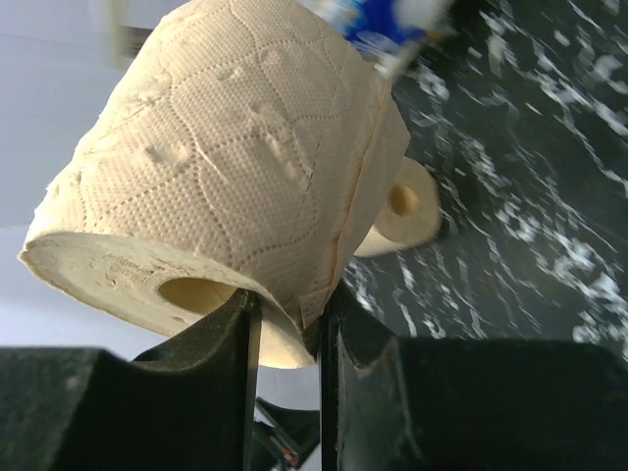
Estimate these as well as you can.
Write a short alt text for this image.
Black gripper fingers grasping a quilted paper roll over a dark marbled surface.

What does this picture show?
A black gripper holds a beige quilted paper roll above a dark, white-veined surface, with another roll lying behind it.

How do the core located at <199, 293> and pixel <215, 168> compare, which is closer to the camera? Reply in plain English.
Comparing how far the core located at <199, 293> and pixel <215, 168> are from the camera, the nearer is pixel <215, 168>.

Which sits further from the lens, pixel <611, 86> or pixel <427, 456>? Reply in plain English.
Between pixel <427, 456> and pixel <611, 86>, the more distant from the lens is pixel <611, 86>.

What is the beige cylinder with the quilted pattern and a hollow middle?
It is a roll of paper, like toilet paper or paper towel.

